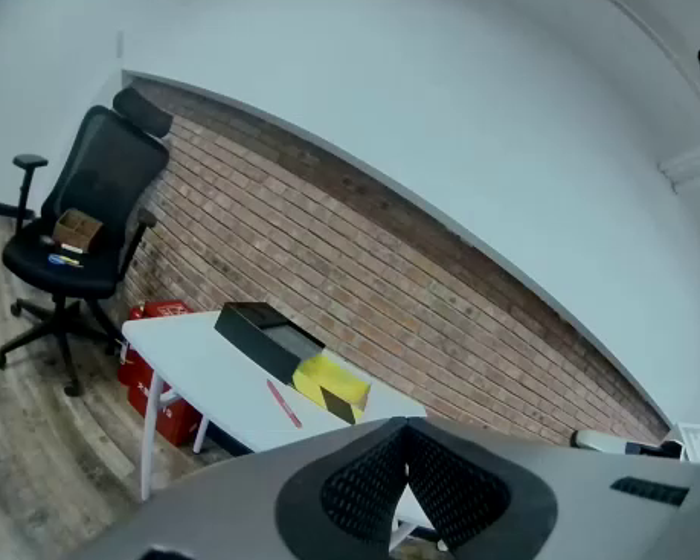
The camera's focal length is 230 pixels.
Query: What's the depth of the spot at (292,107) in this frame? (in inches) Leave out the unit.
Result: 33.6
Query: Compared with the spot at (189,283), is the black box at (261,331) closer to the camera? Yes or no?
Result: yes
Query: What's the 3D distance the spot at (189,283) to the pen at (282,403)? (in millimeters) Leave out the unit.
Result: 860
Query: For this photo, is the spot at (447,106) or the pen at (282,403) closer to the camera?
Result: pen at (282,403)
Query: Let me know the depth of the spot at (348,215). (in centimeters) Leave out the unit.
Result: 94.1
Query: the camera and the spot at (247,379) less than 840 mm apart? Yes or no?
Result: yes
